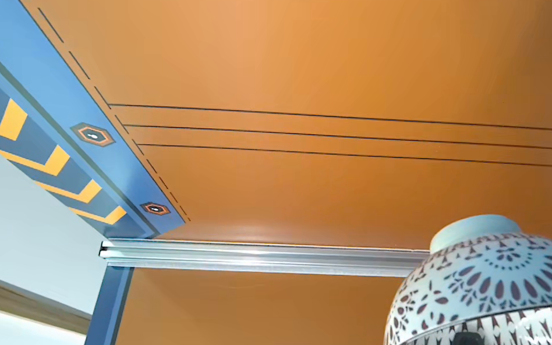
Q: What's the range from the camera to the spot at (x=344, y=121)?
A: 454 millimeters
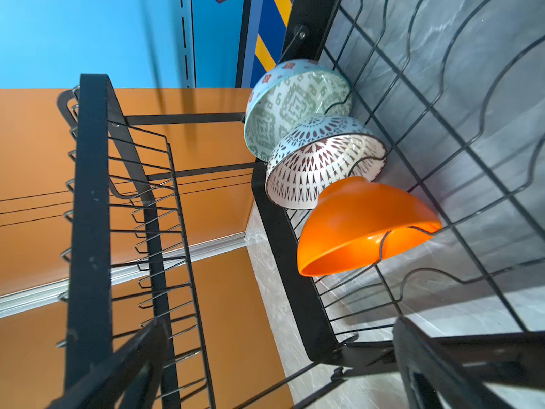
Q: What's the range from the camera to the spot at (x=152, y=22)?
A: 277 millimeters
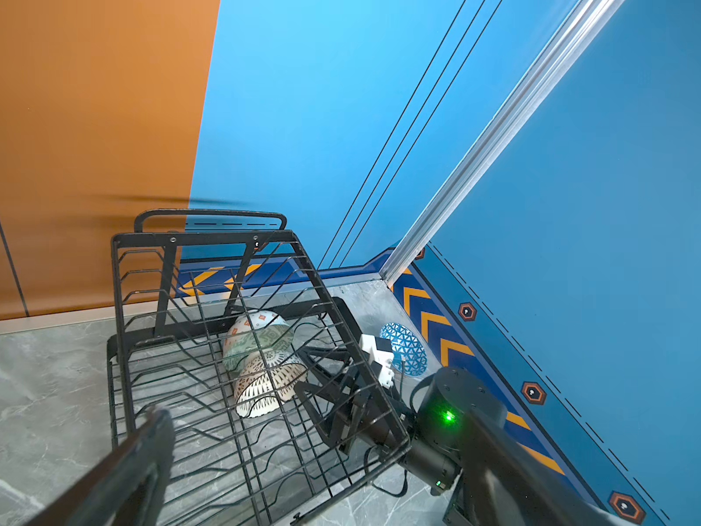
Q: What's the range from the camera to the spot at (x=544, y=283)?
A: 644 millimeters
